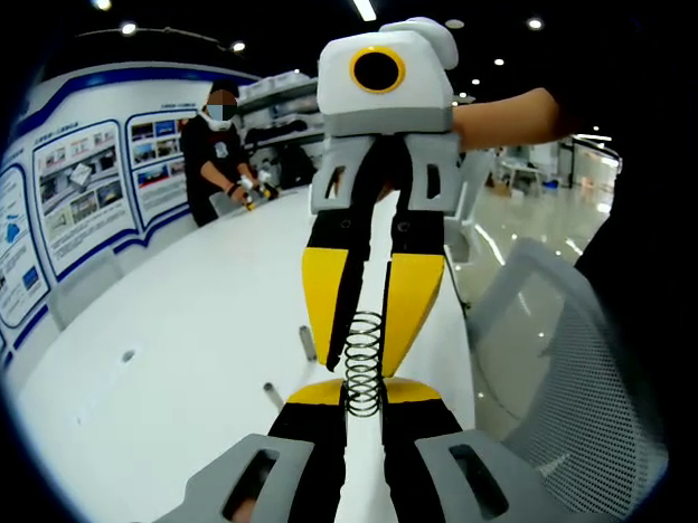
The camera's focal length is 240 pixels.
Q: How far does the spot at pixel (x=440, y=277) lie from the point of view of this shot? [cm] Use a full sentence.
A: In this image, the depth of the spot at pixel (x=440, y=277) is roughly 8.4 cm.
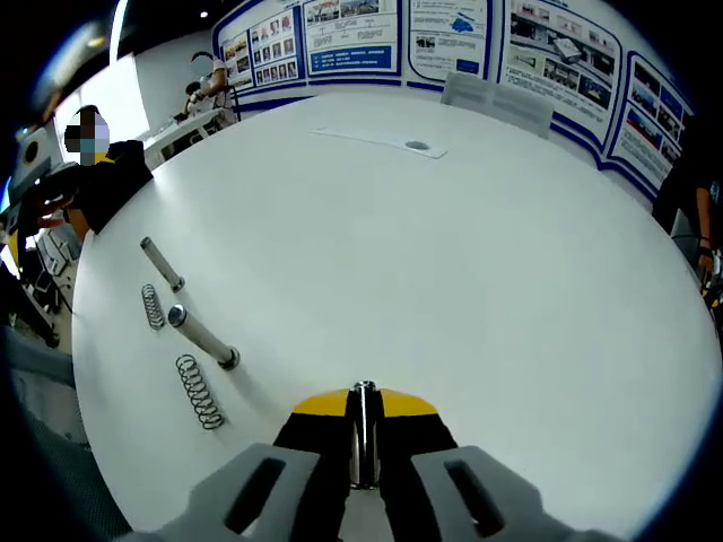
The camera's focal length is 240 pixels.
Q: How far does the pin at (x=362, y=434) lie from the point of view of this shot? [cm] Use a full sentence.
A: In this image, the depth of the pin at (x=362, y=434) is roughly 9.0 cm.
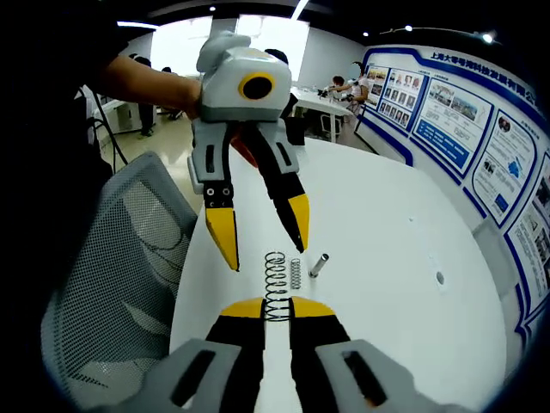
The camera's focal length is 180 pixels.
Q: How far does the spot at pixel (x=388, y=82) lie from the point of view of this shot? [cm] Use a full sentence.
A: In this image, the depth of the spot at pixel (x=388, y=82) is roughly 234.1 cm.
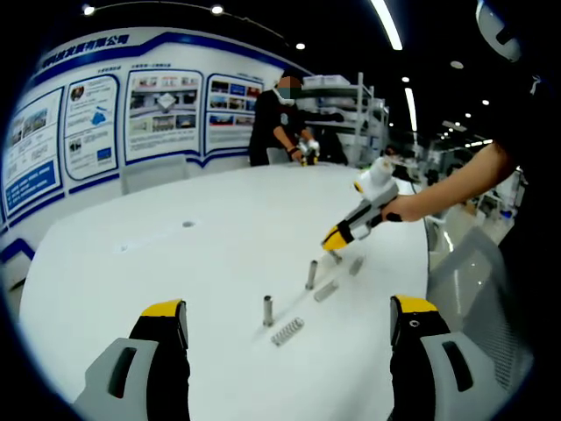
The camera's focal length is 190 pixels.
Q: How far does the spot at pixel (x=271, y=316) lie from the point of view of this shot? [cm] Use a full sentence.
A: In this image, the depth of the spot at pixel (x=271, y=316) is roughly 22.8 cm.
